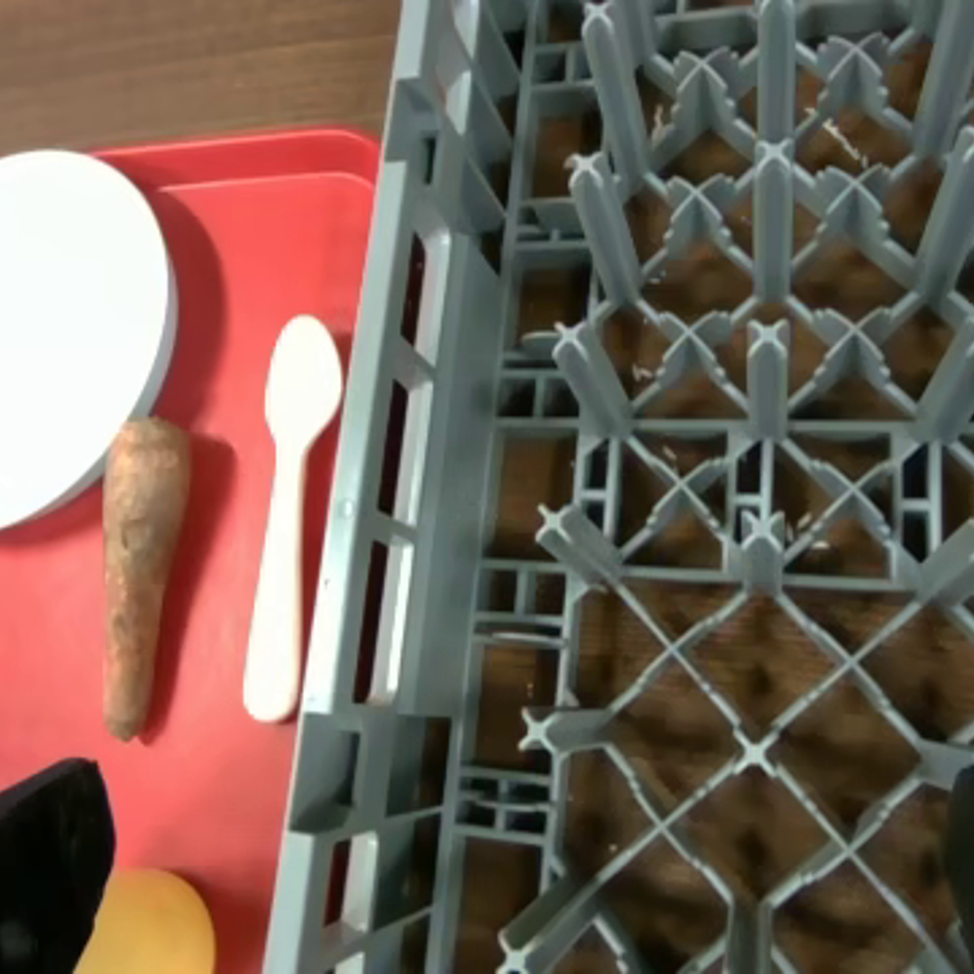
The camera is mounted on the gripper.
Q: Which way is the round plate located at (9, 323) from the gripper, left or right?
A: left
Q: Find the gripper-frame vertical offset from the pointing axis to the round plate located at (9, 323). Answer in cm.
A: down: 3.0
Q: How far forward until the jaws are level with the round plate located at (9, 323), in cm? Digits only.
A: 33.3
